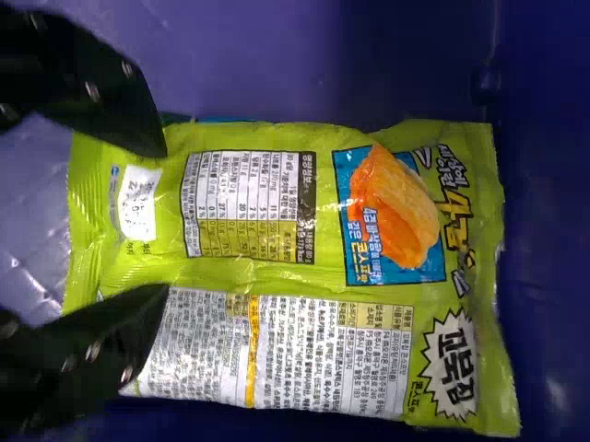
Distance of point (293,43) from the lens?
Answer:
21.8 cm.
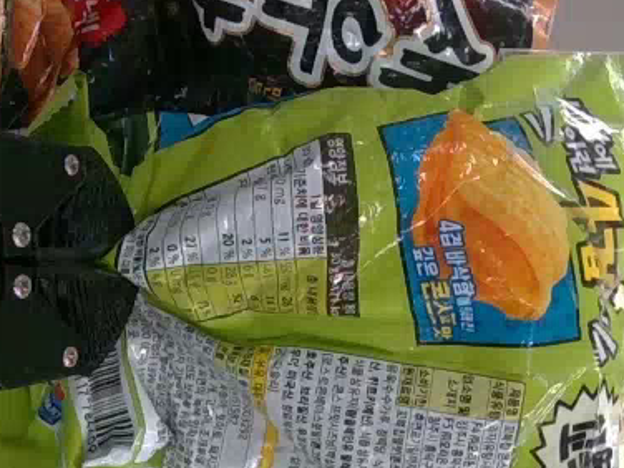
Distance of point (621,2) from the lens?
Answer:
156.3 cm.
